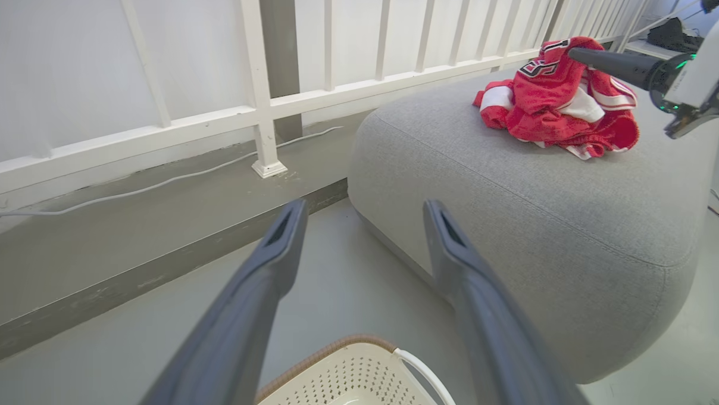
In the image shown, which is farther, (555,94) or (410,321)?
(410,321)

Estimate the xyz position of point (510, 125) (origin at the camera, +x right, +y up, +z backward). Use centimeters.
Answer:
(22.0, 11.3, -42.1)

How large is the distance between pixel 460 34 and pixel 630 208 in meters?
0.91

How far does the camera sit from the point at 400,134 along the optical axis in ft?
1.61

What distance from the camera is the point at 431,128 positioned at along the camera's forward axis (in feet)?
1.56

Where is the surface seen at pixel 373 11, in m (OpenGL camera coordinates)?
(0.047, 0.645, -0.951)

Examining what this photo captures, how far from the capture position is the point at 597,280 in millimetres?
329

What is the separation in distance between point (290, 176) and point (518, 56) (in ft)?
4.34

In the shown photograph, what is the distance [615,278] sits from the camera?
320mm

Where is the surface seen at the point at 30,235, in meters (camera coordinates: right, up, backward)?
(-0.664, -0.068, -0.541)

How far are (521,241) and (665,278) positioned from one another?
0.483 feet

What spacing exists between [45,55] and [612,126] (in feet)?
3.36

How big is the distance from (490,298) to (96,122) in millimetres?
904

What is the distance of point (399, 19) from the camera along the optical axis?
39.67 inches

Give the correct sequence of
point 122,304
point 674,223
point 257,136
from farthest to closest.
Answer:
point 257,136 → point 122,304 → point 674,223

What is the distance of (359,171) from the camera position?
57.4 cm

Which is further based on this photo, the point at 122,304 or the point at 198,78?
the point at 198,78

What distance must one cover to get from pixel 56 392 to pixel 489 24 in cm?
158.9

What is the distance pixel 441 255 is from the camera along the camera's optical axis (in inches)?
3.41

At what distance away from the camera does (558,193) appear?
14.41 inches

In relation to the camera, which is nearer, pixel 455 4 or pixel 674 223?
pixel 674 223

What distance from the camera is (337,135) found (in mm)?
961

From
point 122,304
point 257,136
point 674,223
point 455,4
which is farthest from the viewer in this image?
point 455,4
